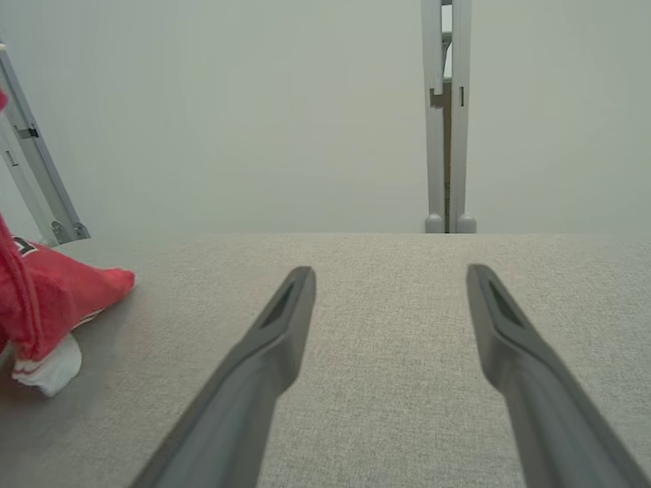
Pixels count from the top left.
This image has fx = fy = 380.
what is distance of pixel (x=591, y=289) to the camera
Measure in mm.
313

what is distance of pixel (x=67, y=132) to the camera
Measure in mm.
1035

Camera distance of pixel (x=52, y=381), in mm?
308

